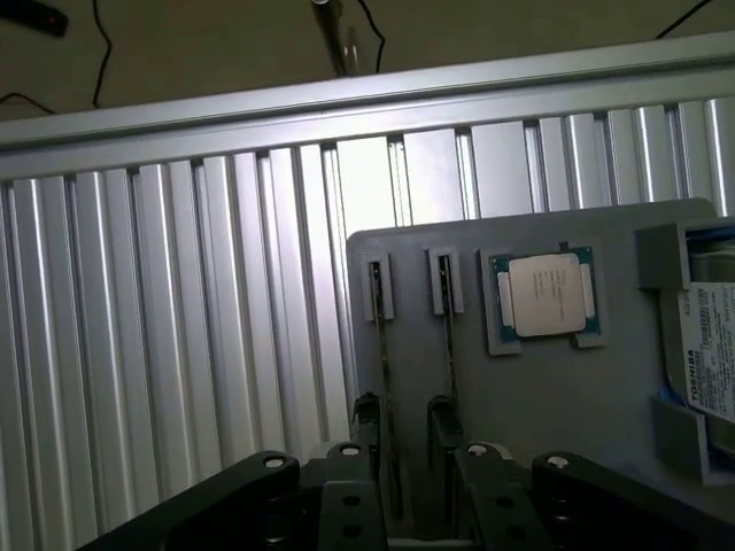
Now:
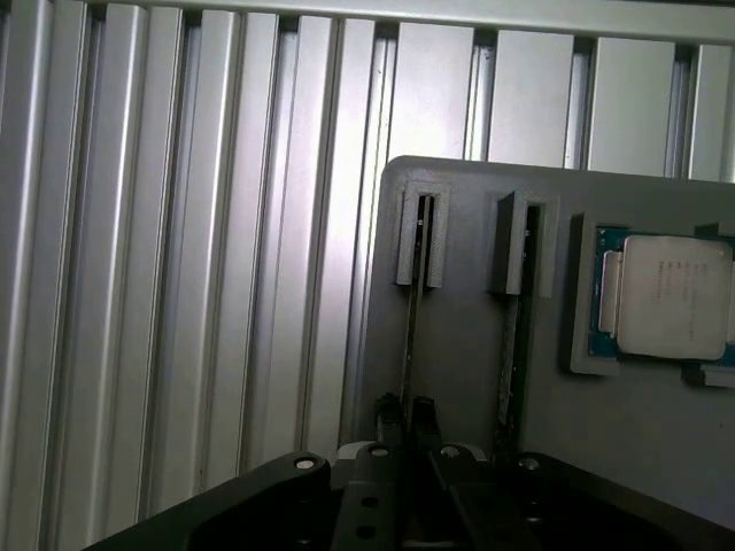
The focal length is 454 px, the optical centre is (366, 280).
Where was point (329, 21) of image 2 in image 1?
[288, 149]
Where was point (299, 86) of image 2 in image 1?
[277, 195]
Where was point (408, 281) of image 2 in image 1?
[373, 318]
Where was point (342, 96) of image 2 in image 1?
[308, 197]
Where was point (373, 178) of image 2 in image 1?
[339, 245]
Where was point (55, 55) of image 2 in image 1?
[109, 204]
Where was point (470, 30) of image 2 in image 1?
[384, 138]
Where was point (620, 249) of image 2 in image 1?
[507, 270]
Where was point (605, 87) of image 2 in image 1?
[483, 158]
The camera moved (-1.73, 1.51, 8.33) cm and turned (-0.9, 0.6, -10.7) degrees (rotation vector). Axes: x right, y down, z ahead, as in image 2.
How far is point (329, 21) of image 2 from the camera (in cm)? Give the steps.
Match in image 1: (288, 149)
Lens distortion: small
Without the rotation = (288, 149) rotated by (0.9, -0.6, 10.7) degrees = (309, 128)
Disparity in y = 128 - 21 = 107 px
Pixels from centre = 128 - 280 = -152 px
Depth = (focal length * move down - pixels from centre * move ahead) / disparity = (454 * 1.51 - (-152) * 8.33) / 107 = (685.54 - (-1266.16)) / 107 = 1951.7 / 107 = 18.2 cm
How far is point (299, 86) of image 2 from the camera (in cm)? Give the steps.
Match in image 1: (277, 195)
Lens distortion: small
Without the rotation = (277, 195) rotated by (0.9, -0.6, 10.7) degrees = (290, 172)
Disparity in y = 172 - 86 = 86 px
Pixels from centre = 172 - 280 = -108 px
Depth = (focal length * move down - pixels from centre * move ahead) / disparity = (454 * 1.51 - (-108) * 8.33) / 86 = (685.54 - (-899.64)) / 86 = 1585.18 / 86 = 18.4 cm
